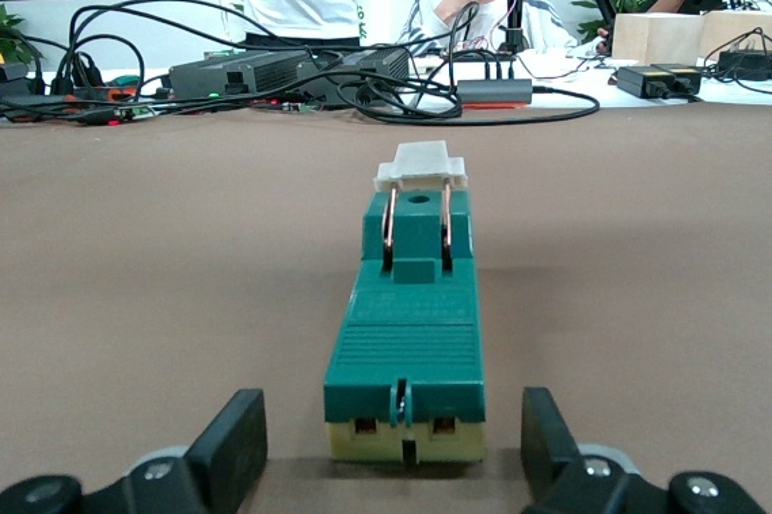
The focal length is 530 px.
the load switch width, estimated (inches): 1.7
